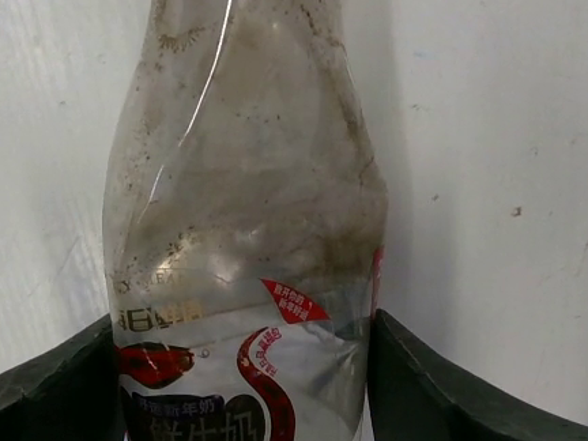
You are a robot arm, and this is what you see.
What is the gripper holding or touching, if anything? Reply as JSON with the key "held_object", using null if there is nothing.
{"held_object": "dirty clear plastic bottle"}
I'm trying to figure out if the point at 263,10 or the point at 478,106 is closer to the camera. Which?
the point at 263,10
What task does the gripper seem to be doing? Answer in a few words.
Picking up a used bottle
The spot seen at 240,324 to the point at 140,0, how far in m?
roughly 0.080 meters
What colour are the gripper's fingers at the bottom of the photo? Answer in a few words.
Black
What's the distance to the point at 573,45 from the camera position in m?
roughly 0.133 meters
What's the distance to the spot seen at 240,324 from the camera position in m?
roughly 0.105 meters
